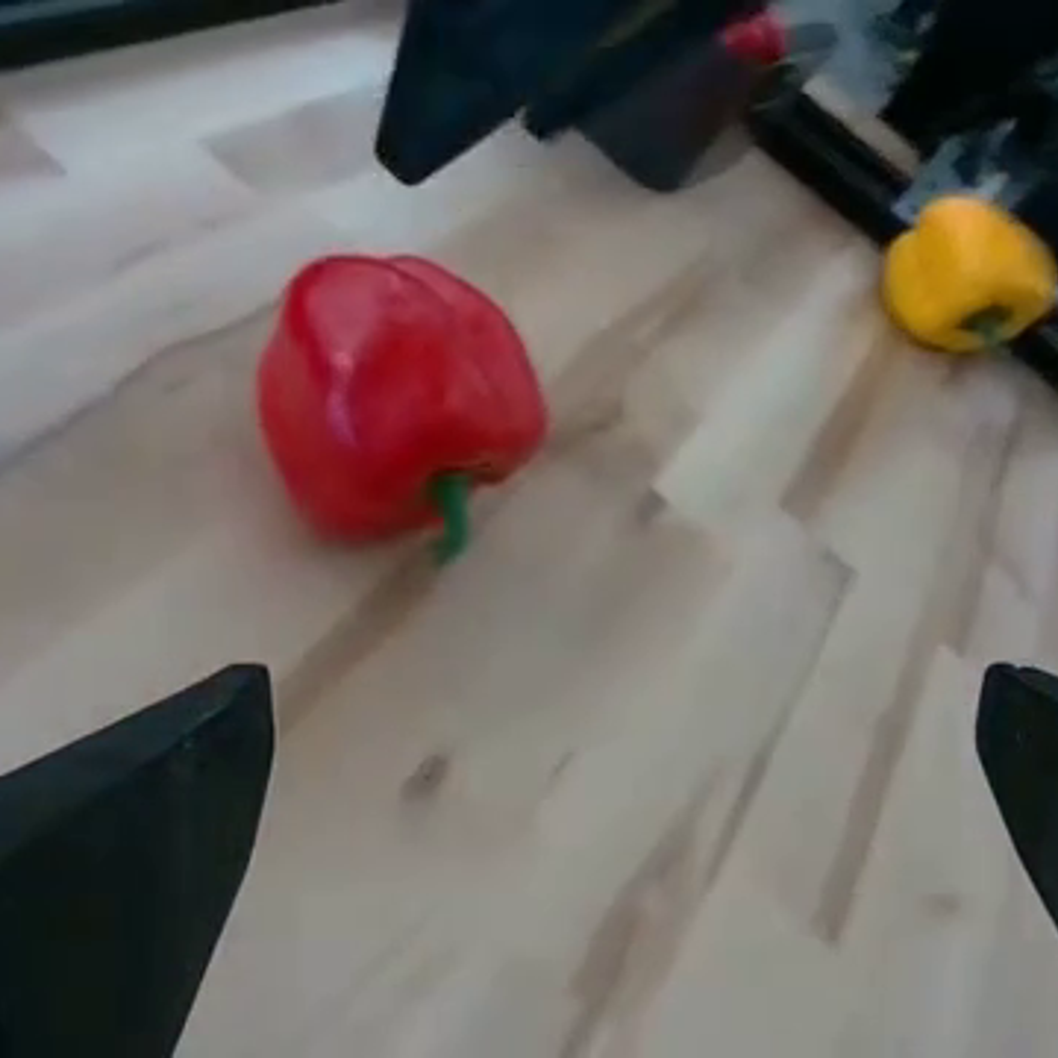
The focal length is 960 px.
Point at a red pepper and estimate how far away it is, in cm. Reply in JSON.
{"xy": [404, 415], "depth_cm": 24.5}
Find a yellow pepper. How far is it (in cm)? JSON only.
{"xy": [971, 277], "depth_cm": 49.4}
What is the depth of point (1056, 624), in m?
0.433
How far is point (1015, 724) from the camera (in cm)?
9.9
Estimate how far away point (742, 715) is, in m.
0.319
